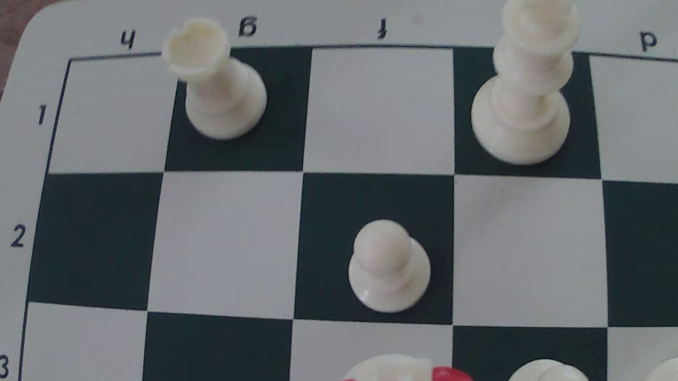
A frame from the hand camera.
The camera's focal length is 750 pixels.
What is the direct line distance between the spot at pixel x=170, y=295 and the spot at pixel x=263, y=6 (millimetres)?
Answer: Best guess: 84 mm.
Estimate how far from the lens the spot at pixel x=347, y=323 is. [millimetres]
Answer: Its depth is about 173 mm.
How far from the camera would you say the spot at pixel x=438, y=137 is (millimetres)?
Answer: It's 186 mm away.
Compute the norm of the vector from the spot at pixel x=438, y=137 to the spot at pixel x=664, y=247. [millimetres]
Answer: About 63 mm, straight-line.
